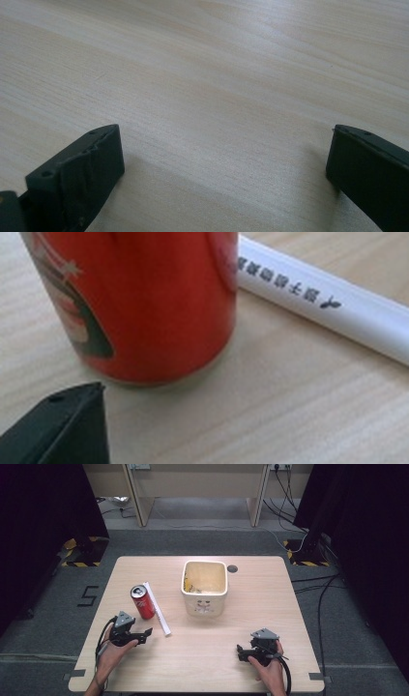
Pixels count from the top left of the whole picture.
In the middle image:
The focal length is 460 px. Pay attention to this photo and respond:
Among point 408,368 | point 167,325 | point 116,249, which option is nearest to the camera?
point 116,249

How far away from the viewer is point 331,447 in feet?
0.440

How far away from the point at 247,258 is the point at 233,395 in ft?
0.169

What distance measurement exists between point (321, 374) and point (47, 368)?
0.091m

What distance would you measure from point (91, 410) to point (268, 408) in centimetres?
6.8

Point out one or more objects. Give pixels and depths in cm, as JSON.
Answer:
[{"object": "red soda can", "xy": [121, 241], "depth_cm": 10.3}, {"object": "white paper-wrapped straw", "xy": [401, 323], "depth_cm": 14.8}]

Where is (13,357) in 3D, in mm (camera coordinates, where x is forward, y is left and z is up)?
(161, 64, -3)

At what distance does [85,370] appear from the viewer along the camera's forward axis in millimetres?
156

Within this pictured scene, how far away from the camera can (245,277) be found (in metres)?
0.166

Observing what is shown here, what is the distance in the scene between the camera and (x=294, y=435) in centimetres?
13.7

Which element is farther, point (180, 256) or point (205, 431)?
point (205, 431)

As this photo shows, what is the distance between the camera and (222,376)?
5.96 inches

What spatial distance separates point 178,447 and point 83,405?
55mm

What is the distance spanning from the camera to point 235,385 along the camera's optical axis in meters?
0.149

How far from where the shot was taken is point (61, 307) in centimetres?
12.8

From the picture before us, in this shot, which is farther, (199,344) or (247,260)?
(247,260)

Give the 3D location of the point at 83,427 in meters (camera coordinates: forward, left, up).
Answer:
(0.086, 0.022, -0.015)

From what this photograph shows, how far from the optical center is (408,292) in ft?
0.561
